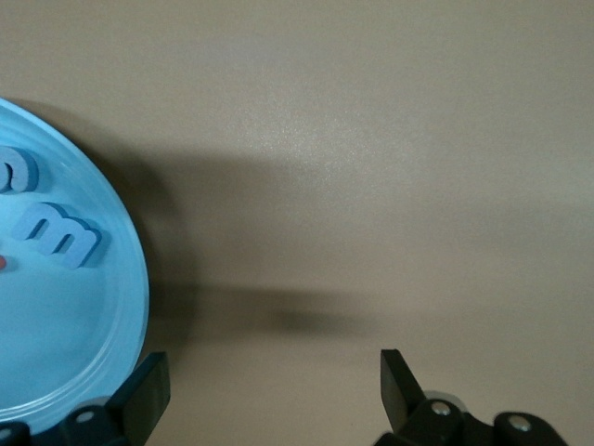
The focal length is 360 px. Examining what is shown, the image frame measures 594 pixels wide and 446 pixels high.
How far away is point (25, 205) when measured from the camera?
0.604ft

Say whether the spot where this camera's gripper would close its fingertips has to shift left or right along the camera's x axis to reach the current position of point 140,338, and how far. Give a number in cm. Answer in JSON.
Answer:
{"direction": "left", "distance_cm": 6.9}

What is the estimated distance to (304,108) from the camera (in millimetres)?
200

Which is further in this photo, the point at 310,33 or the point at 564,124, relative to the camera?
the point at 564,124

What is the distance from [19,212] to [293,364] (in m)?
0.174

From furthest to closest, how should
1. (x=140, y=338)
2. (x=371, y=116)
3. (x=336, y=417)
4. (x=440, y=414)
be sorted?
(x=336, y=417)
(x=371, y=116)
(x=140, y=338)
(x=440, y=414)

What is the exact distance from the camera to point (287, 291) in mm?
215

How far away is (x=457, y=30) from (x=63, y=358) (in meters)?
0.289

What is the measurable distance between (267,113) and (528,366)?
241 mm

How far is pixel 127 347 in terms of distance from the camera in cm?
18.6

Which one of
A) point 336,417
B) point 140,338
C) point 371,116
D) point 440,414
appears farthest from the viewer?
point 336,417

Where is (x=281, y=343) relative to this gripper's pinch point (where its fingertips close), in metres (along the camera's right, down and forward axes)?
(0.000, 0.013, 0.056)

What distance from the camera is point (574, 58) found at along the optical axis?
213 mm

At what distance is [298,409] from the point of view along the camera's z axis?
228 millimetres

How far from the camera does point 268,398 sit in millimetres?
224

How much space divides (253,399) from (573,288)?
0.731 ft

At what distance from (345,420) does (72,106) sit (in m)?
0.245

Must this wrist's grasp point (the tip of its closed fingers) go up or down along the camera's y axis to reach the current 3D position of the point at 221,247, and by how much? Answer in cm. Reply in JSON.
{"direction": "up", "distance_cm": 4.7}

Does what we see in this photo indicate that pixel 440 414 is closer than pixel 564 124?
Yes

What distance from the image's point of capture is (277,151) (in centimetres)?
20.1

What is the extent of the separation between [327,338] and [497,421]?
13.2 centimetres

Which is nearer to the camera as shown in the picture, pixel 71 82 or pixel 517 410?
pixel 71 82

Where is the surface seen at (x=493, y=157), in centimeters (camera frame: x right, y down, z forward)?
(11.8, -4.1, 21.7)

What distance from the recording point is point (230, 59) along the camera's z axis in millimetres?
191

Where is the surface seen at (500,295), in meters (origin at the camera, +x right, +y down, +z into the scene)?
(0.132, 0.047, 0.233)

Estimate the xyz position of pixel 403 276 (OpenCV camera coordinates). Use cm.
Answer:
(6.5, 3.2, 22.3)

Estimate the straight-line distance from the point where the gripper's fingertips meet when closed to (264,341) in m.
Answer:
0.056
